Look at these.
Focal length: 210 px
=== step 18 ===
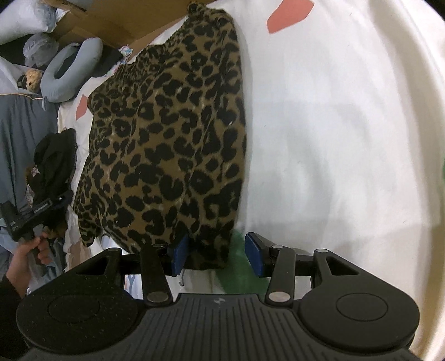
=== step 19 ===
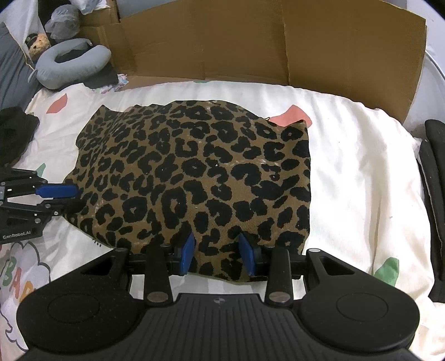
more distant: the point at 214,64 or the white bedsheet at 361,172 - The point at 214,64.
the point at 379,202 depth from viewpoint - 16 cm.
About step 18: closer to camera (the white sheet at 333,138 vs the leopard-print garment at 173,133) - The white sheet.
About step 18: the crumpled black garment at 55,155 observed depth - 40 cm.
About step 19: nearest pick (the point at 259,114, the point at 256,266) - The point at 256,266.
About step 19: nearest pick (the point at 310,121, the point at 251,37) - The point at 310,121.
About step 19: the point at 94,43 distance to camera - 47 cm.
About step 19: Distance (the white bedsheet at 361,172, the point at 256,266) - 18 cm.
